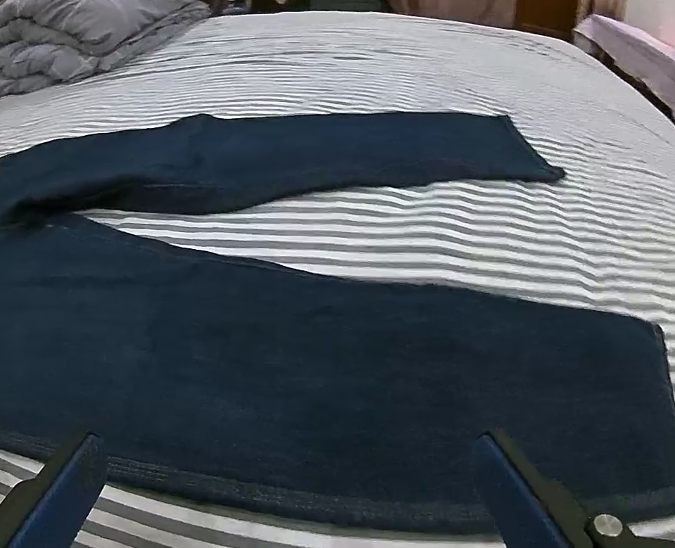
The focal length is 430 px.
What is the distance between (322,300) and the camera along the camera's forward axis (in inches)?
13.16

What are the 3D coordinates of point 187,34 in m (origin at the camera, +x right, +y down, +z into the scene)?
(-0.411, -0.708, 1.073)

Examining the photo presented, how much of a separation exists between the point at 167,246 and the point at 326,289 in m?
0.153

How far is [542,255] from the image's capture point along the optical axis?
0.385 m

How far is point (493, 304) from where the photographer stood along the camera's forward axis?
33.3 centimetres

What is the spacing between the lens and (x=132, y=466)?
233mm

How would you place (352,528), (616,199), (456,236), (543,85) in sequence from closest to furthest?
(352,528)
(456,236)
(616,199)
(543,85)

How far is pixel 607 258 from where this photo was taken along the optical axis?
0.387 meters

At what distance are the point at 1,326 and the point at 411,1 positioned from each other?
11.164ft

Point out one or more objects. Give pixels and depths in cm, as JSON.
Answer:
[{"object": "rolled grey duvet", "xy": [81, 28], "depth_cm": 77.4}]

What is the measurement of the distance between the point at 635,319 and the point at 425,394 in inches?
8.55

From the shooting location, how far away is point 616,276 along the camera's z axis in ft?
1.213

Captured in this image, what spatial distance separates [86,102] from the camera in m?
0.698

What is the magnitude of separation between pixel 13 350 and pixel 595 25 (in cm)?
311.2

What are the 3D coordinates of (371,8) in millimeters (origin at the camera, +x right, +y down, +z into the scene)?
(296, -1899, 2699)

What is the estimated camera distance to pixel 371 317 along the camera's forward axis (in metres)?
0.324

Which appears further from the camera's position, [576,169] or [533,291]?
[576,169]

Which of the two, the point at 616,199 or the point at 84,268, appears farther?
the point at 616,199
